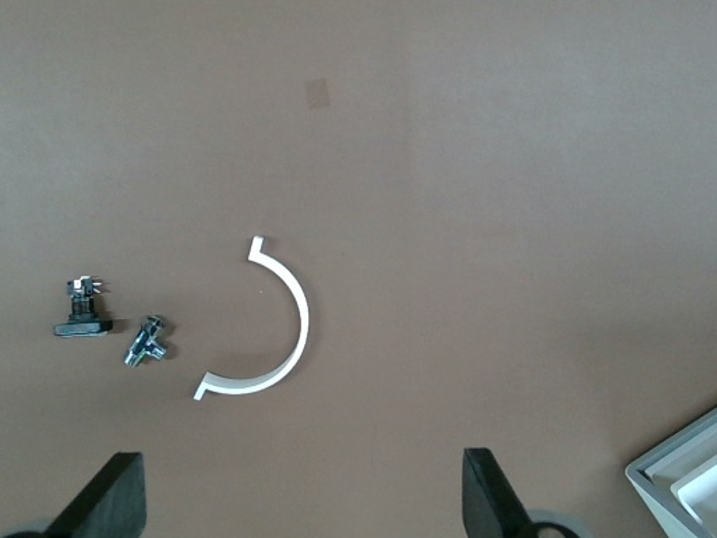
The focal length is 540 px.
How far is the spot at [96, 18] from where the picture was taken?
Answer: 22 inches
How far back from the lens is the spot at [117, 219]?
Answer: 23 inches
Depth to the spot at [88, 140], please.
Answer: 23 inches
How far into the scene is the spot at [394, 261], counting from the camera?
Answer: 24 inches
